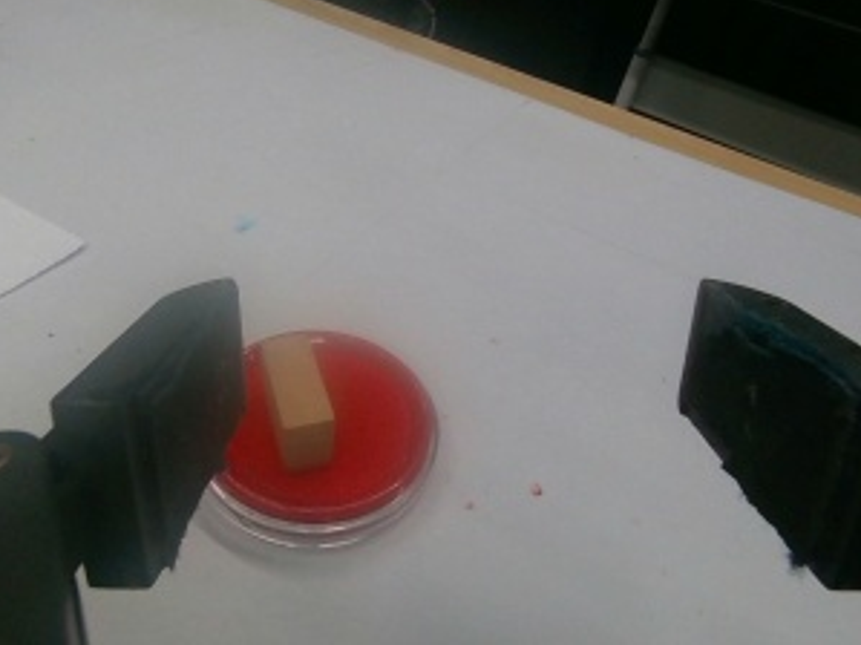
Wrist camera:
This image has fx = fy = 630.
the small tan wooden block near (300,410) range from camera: 18 centimeters.
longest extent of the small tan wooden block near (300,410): 4 centimeters.
